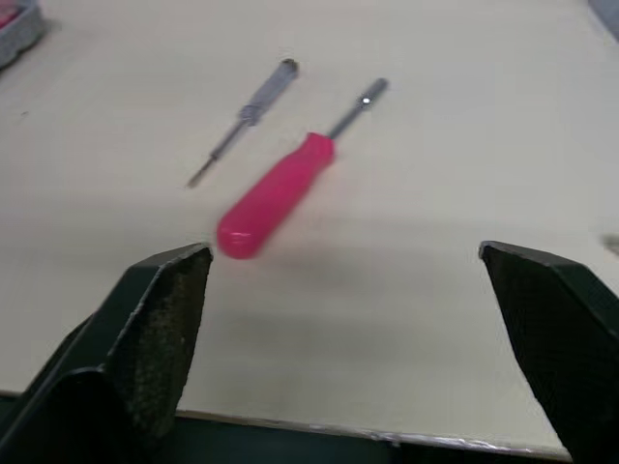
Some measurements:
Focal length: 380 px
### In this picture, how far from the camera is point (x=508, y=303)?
8.7 cm

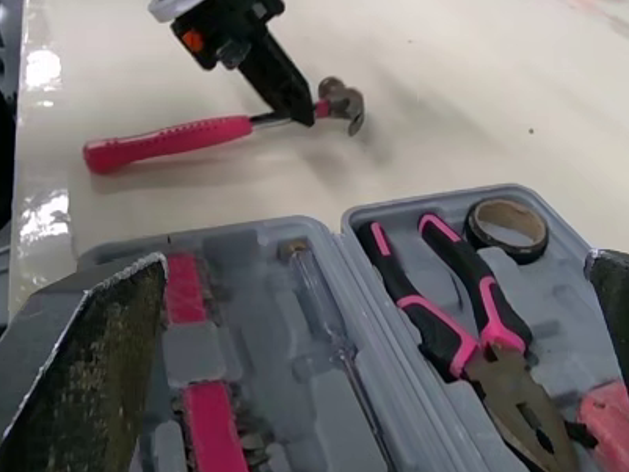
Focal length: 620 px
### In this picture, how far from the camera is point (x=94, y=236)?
33.3 cm

